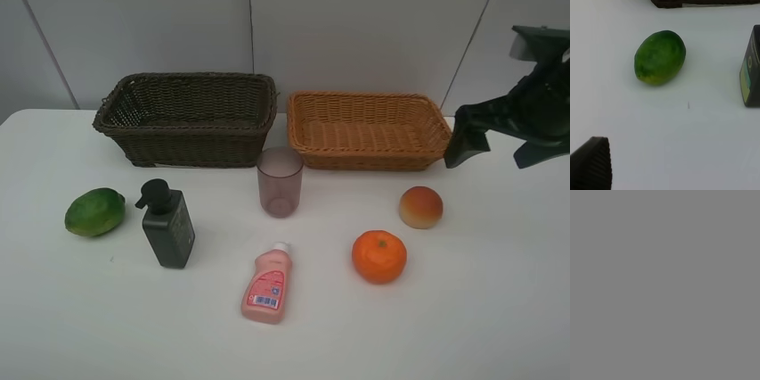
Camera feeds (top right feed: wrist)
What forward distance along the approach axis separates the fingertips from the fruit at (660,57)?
26.5 cm
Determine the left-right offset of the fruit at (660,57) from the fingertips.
3.9 cm to the left
